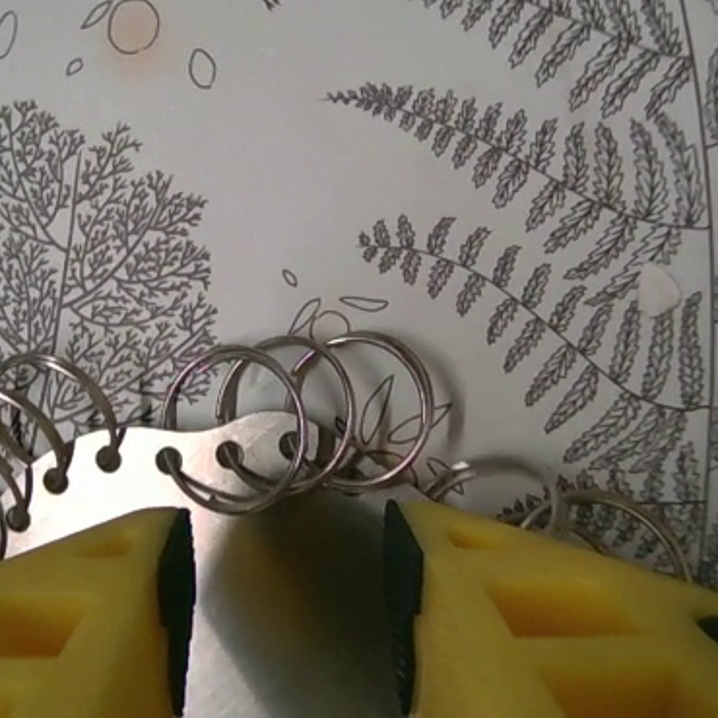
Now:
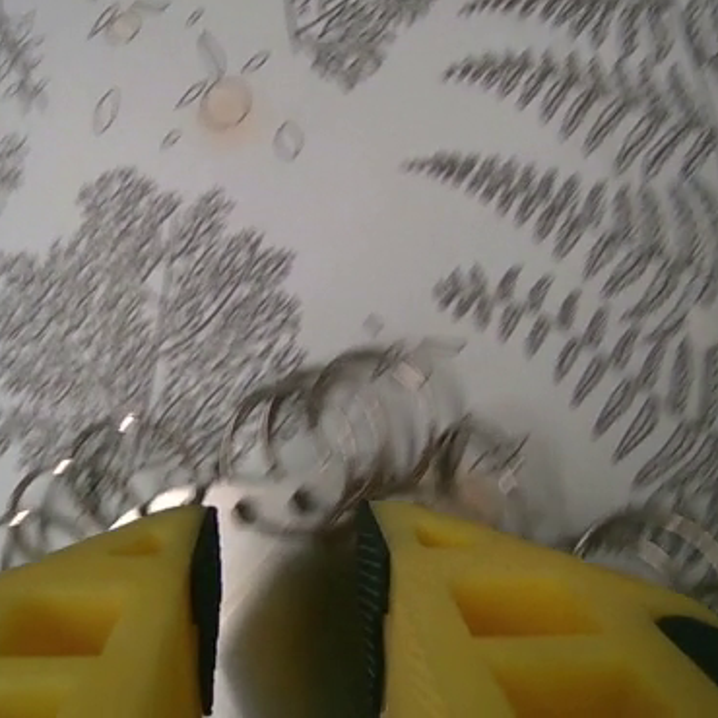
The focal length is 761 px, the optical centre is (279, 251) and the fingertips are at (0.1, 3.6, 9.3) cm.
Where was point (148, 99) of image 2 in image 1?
[49, 21]
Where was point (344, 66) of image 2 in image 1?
out of view
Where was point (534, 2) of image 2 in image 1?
out of view
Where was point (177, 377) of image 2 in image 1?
[83, 330]
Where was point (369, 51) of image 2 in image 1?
out of view
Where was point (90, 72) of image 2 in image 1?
out of view
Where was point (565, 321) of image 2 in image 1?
[502, 278]
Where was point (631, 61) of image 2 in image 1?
out of view
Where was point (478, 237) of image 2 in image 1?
[409, 179]
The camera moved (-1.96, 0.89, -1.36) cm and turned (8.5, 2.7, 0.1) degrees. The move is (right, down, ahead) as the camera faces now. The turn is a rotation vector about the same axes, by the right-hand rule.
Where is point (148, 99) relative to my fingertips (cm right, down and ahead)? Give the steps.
In image 1: (49, 21)
Lens distortion: small
Without the rotation = (49, 21) rotated by (-8.5, -2.7, -0.1) degrees = (17, 138)
Shift in x = 17 - 148 = -131 px
Pixels from centre = 17 - 279 = -262 px
Depth = (focal length · move right - pixels from centre · move ahead) / shift = (761 · (-1.96) - (-262) · (-1.36)) / (-131) = (-1491.56 - 356.32) / (-131) = -1847.88 / (-131) = 14.1 cm
Right of the camera = (x - centre x) · depth / focal length = (148 - 279) · 14.1 / 761 = -2.4 cm
Down from the camera = (y - centre y) · depth / focal length = (99 - 251) · 14.1 / 761 = -2.8 cm
From the fingertips = (right, down, depth) - fingertips = (-2.4, -2.8, 14.1) - (0.1, 3.6, 9.3) = (-2.5, -6.4, 4.8) cm
Between the fingers? no
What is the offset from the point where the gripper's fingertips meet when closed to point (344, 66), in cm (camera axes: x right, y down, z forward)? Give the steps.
In image 1: out of view, so can't triangulate
Depth ≈ 13.7 cm
Right of the camera = (x - centre x) · depth / focal length = (344 - 279) · 13.7 / 761 = 1.2 cm
Down from the camera = (y - centre y) · depth / focal length = (66 - 251) · 13.7 / 761 = -3.3 cm
From the fingertips = (right, down, depth) - fingertips = (1.2, -3.3, 13.7) - (0.1, 3.6, 9.3) = (1.1, -6.9, 4.4) cm
Between the fingers? no
